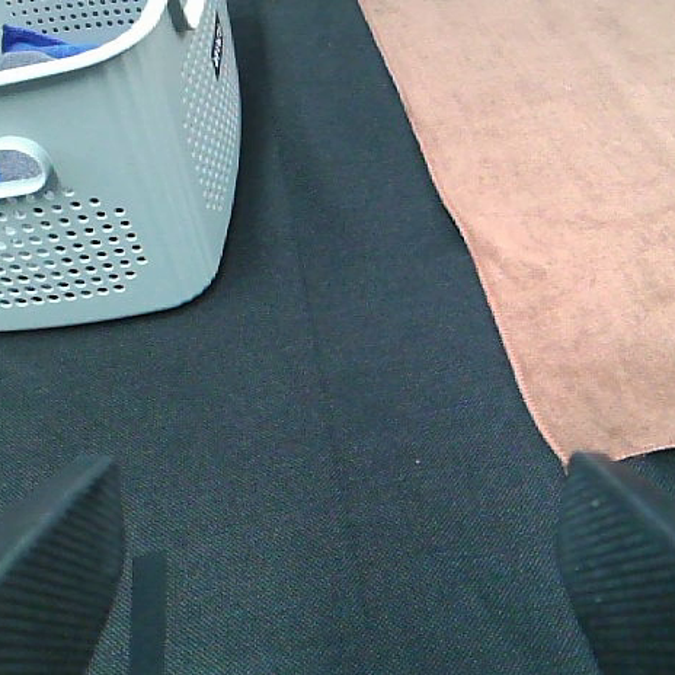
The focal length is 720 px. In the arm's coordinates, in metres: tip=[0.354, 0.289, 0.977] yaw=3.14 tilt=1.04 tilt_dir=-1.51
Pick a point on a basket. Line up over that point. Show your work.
Basket: pixel (67, 218)
Spot straight below the gripper: below the image
Gap right in the image: about -0.165 m
Gap up in the image: about 0.246 m
Image right, in the arm's axes = (cos(yaw), sin(yaw)) = (cos(3.14), sin(3.14)) = (-1.000, 0.002)
Image up, in the arm's axes = (-sin(yaw), cos(yaw)) = (-0.002, -1.000)
Move = gap right * image right + gap up * image up = -0.165 * (-1.000, 0.002) + 0.246 * (-0.002, -1.000) = (0.165, -0.246) m
Target = tip + move = (0.354, 0.289) + (0.165, -0.246) = (0.519, 0.043) m
Length of the move = sqrt(0.165^2 + (-0.246)^2) = 0.296 m
Already lined up (within 0.02 m)? 0.296 >= 0.02, so no
